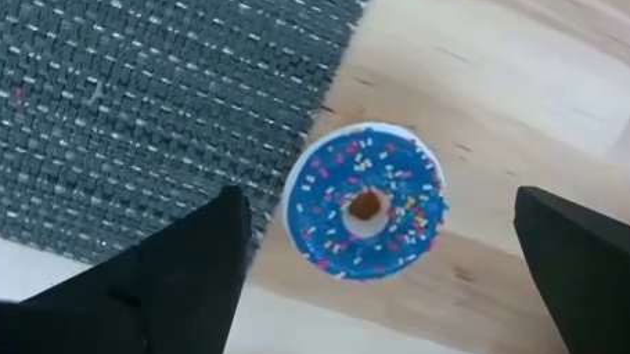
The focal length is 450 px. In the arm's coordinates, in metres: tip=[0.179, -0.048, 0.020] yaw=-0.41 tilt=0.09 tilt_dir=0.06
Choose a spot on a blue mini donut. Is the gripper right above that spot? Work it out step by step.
Blue mini donut: pixel (373, 159)
Going straight down, the gripper lands at: (376, 171)
Gap right in the picture ~ -0.001 m
Gap up in the picture ~ 0.004 m
Picture right, in the arm's axes = (cos(yaw), sin(yaw)) = (cos(-0.41), sin(-0.41)) = (0.917, -0.399)
Picture up, in the arm's axes = (-sin(yaw), cos(yaw)) = (0.399, 0.917)
Move = gap right * picture right + gap up * picture up = -0.001 * (0.917, -0.399) + 0.004 * (0.399, 0.917) = (0.001, 0.004) m
Target = tip + move = (0.179, -0.048) + (0.001, 0.004) = (0.180, -0.044) m
Distance to move = sqrt(0.001**2 + 0.004**2) = 0.004 m
Lined up (within 0.02 m)? 0.004 < 0.02, so yes
